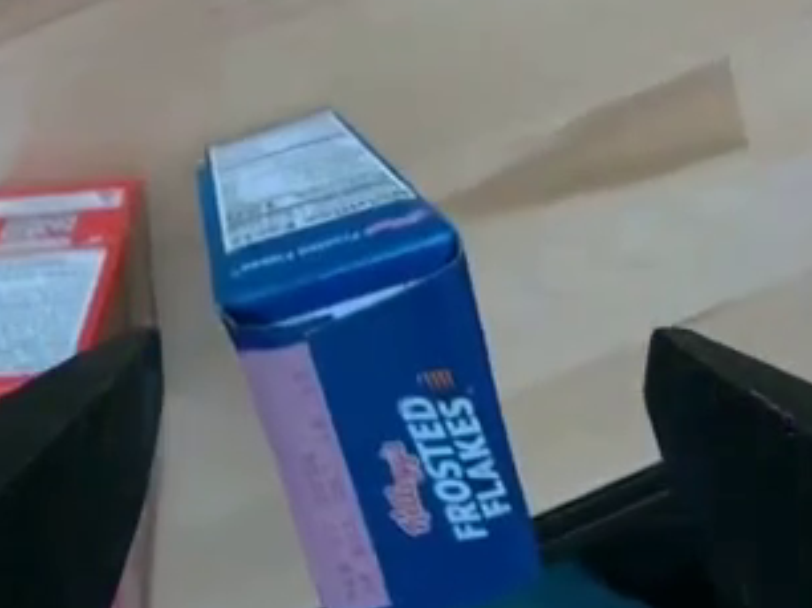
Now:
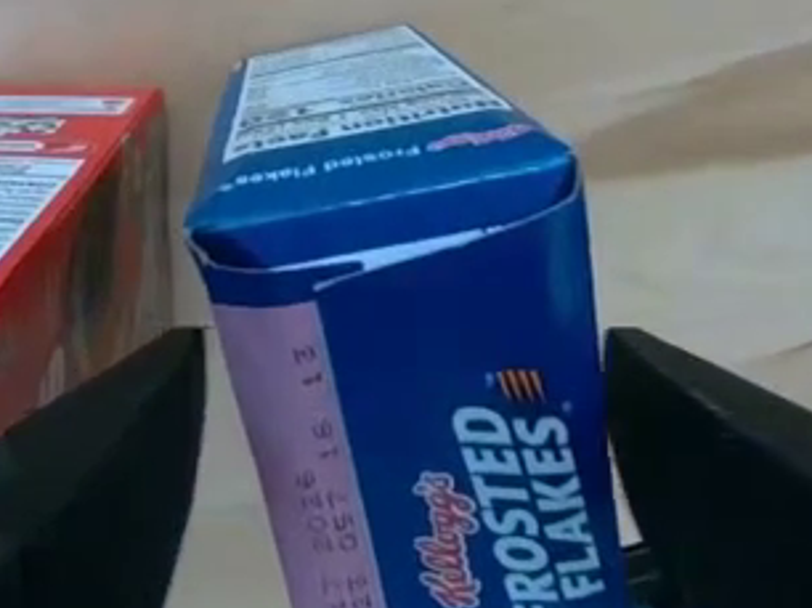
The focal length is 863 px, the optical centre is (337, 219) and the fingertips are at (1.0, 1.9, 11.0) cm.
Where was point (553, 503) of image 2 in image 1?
[469, 454]
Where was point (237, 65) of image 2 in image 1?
[202, 158]
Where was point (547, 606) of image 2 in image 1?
[475, 524]
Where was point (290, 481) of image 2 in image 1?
[298, 460]
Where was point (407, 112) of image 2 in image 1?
[346, 204]
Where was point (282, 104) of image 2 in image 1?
[254, 199]
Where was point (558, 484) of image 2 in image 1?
[471, 441]
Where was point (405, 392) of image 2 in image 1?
[367, 392]
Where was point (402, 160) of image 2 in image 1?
[348, 243]
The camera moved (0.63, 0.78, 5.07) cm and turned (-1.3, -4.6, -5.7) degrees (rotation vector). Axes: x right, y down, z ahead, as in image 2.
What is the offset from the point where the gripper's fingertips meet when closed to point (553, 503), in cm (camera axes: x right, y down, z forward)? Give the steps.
In image 1: (469, 454)
Lens distortion: small
With the camera's turn undone = (469, 454) rotated by (1.3, 4.6, 5.7) degrees = (516, 452)
Disparity in y = 452 - 503 = -51 px
Pixels from centre = 452 - 219 = 233 px
Depth = (focal length * move down - pixels from centre * move ahead) / disparity = (863 * 0.78 - 233 * 5.07) / (-51) = (673.14 - 1181.31) / (-51) = -508.17 / (-51) = 10.0 cm
Right of the camera = (x - centre x) * depth / focal length = (553 - 337) * 10.0 / 863 = 2.5 cm
Down from the camera = (y - centre y) * depth / focal length = (503 - 219) * 10.0 / 863 = 3.3 cm
Offset = (right, down, depth) - fingertips = (2.5, 3.3, 10.0) - (1.0, 1.9, 11.0) = (1.5, 1.4, -1.0) cm
Would the fingertips close on that exact spot? yes
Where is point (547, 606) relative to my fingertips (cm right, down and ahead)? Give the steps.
In image 1: (475, 524)
Lens distortion: small
With the camera's turn undone = (475, 524) rotated by (1.3, 4.6, 5.7) degrees = (515, 522)
Disparity in y = 522 - 606 = -84 px
Pixels from centre = 522 - 219 = 303 px
Depth = (focal length * move down - pixels from centre * move ahead) / disparity = (863 * 0.78 - 303 * 5.07) / (-84) = (673.14 - 1536.21) / (-84) = -863.07 / (-84) = 10.3 cm
Right of the camera = (x - centre x) * depth / focal length = (547 - 337) * 10.3 / 863 = 2.5 cm
Down from the camera = (y - centre y) * depth / focal length = (606 - 219) * 10.3 / 863 = 4.6 cm
Offset = (right, down, depth) - fingertips = (2.5, 4.6, 10.3) - (1.0, 1.9, 11.0) = (1.5, 2.7, -0.7) cm
Would the fingertips close on that exact spot? no
